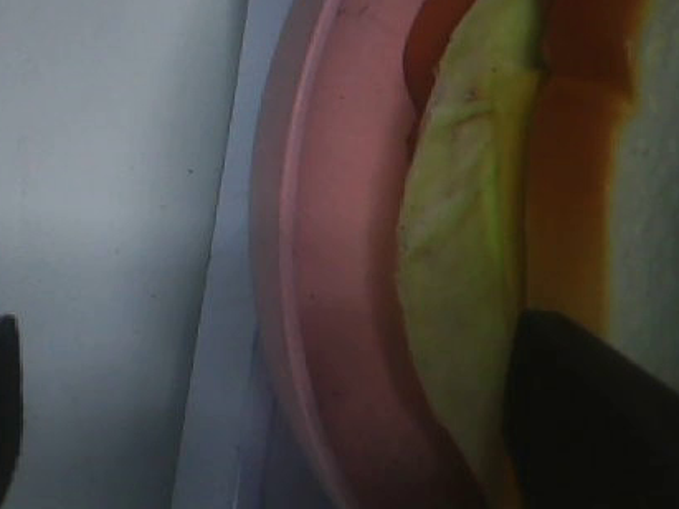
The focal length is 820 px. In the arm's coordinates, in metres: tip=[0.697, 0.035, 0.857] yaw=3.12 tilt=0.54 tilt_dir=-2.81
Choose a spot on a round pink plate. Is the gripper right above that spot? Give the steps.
Round pink plate: pixel (342, 209)
Spot straight below the gripper: (51, 211)
Offset right in the picture ~ 0.047 m
Offset up in the picture ~ 0.009 m
Picture right, in the arm's axes = (cos(yaw), sin(yaw)) = (cos(3.12), sin(3.12)) = (-1.000, 0.022)
Picture up, in the arm's axes = (-sin(yaw), cos(yaw)) = (-0.022, -1.000)
Move = offset right * picture right + offset up * picture up = 0.047 * (-1.000, 0.022) + 0.009 * (-0.022, -1.000) = (-0.047, -0.008) m
Goal = tip + move = (0.697, 0.035) + (-0.047, -0.008) = (0.650, 0.027) m
Distance to move = sqrt((-0.047)**2 + (-0.008)**2) = 0.048 m
Lined up (within 0.02 m)? 0.048 >= 0.02, so no
